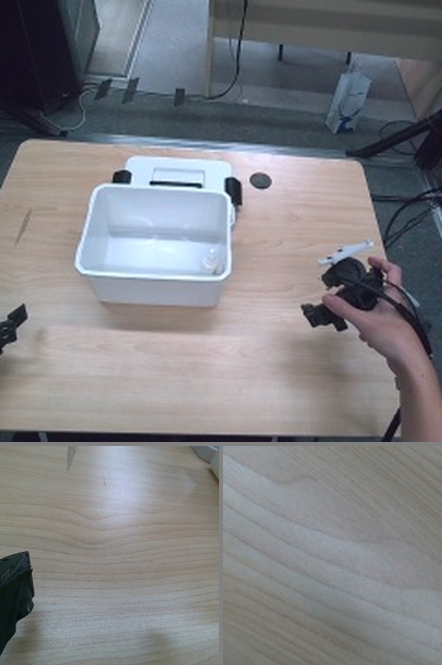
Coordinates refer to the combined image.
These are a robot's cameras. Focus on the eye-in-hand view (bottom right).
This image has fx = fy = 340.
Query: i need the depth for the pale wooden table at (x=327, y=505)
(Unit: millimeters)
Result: Depth: 170 millimeters.
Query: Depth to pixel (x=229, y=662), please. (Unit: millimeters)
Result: Pixel (x=229, y=662) sits about 151 millimeters away.
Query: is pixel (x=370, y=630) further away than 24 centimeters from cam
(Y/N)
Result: N
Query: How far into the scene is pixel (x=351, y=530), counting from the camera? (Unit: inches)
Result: 6.7 inches.
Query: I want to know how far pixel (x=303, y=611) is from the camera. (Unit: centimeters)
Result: Approximately 16.1 centimeters.
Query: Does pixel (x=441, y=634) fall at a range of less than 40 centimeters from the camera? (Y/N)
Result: Y
